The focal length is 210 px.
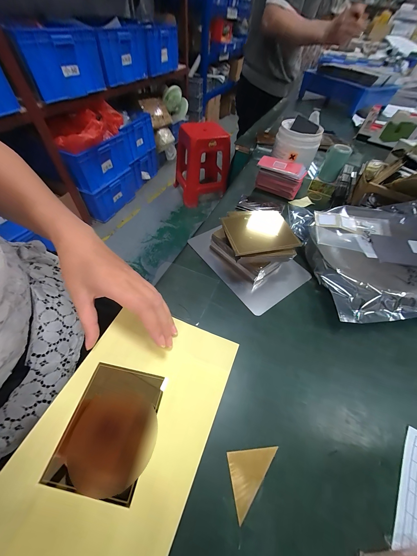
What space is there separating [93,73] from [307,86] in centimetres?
112.4

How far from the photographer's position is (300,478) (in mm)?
190

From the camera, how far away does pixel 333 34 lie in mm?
684

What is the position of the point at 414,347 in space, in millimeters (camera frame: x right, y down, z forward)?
(270, 91, 273)

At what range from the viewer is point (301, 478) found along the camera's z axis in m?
0.190

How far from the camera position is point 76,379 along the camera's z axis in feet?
0.732

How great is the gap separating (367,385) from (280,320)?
0.119 metres

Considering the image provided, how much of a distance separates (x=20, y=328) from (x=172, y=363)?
0.194 meters

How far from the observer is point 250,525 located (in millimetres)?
169

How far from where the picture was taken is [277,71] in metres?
0.881

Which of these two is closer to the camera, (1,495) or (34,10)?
(1,495)

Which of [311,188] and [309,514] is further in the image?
[311,188]

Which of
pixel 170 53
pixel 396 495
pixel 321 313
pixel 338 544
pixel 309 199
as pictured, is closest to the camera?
pixel 338 544

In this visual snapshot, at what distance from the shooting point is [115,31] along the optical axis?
3.663ft

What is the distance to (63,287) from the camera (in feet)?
1.188

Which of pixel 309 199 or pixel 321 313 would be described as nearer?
pixel 321 313

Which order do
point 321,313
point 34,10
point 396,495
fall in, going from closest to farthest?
point 396,495 → point 321,313 → point 34,10

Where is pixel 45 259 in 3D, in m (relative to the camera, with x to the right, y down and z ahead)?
(-0.289, -0.032, 0.369)

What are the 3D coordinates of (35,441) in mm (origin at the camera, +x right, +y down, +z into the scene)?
(-158, 150, 191)

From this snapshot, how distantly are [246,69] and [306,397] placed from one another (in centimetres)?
137.5

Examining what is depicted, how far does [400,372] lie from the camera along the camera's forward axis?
10.01 inches

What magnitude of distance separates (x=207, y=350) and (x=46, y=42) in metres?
1.445

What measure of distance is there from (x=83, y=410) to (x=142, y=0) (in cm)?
251.9
